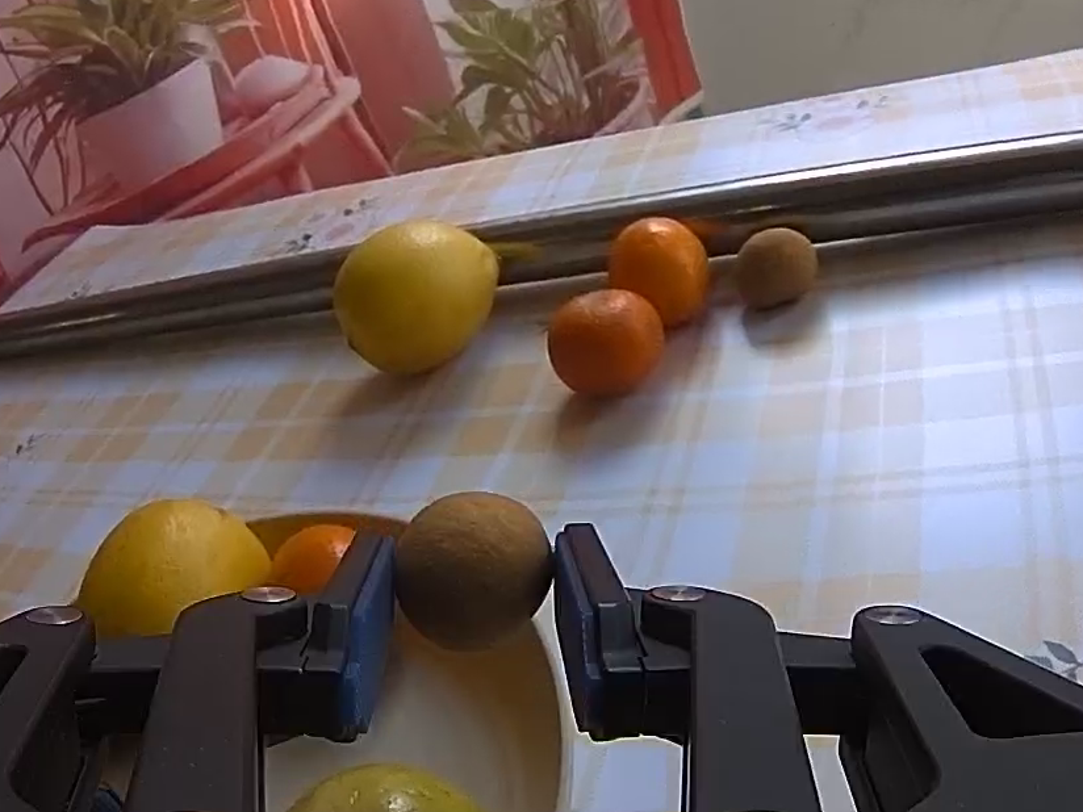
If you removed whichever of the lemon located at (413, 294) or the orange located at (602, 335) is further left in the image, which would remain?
The orange.
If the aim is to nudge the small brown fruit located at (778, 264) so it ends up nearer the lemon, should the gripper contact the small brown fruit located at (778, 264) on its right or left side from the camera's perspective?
Right.
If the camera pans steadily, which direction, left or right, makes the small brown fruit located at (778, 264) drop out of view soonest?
Left.
